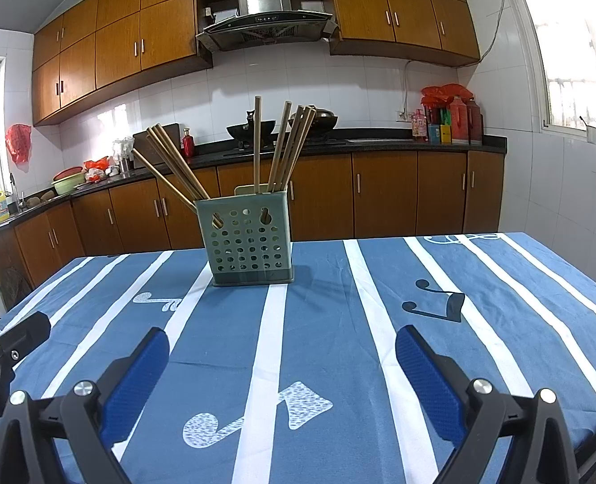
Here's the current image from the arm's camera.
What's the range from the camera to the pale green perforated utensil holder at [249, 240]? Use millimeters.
393 mm.
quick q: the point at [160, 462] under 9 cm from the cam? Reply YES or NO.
NO.
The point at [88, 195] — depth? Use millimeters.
1416 mm.
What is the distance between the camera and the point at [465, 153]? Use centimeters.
145.2 cm.
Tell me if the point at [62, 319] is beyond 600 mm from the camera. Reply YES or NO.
NO.
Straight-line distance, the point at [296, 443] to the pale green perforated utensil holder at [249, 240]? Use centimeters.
28.0 cm.
